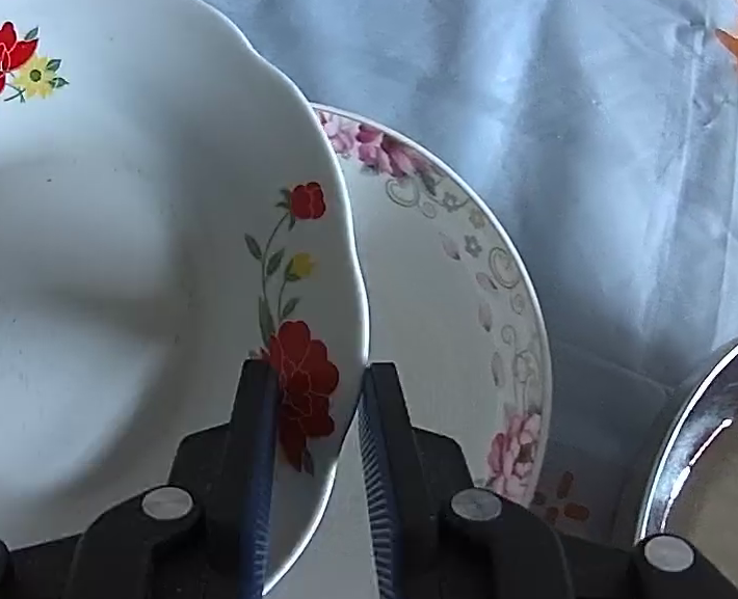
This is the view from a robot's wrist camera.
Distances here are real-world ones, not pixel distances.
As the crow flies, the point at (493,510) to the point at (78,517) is 11 cm.
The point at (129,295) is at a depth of 15 cm.
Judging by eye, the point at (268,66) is 13 cm from the camera.
